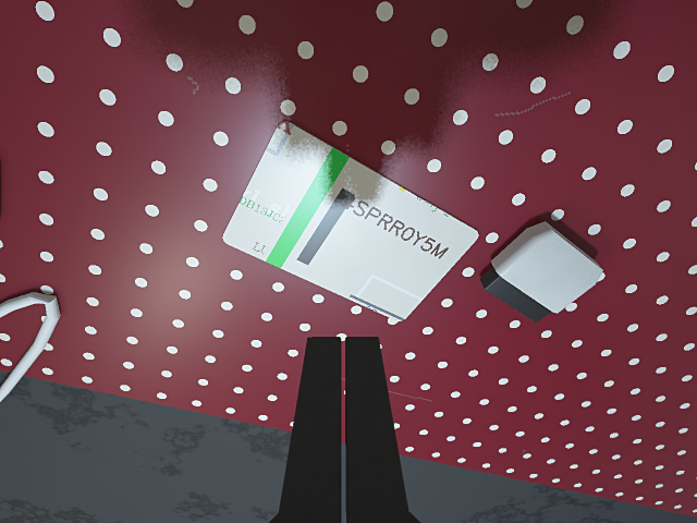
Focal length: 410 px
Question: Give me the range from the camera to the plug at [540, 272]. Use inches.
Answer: Close to 6.3 in.

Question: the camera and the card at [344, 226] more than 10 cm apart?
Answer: yes

